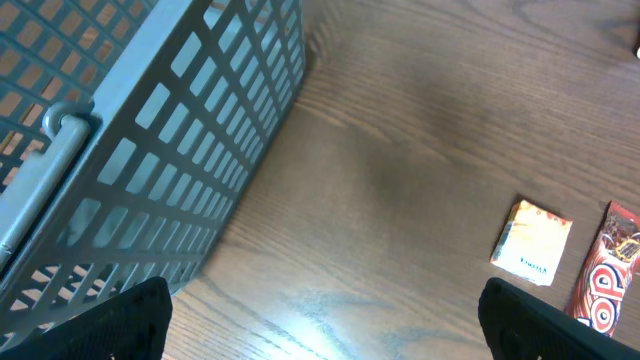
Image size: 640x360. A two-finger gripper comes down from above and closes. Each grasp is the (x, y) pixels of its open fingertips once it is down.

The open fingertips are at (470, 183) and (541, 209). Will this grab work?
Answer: No

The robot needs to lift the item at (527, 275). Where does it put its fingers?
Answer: [[490, 223], [560, 265]]

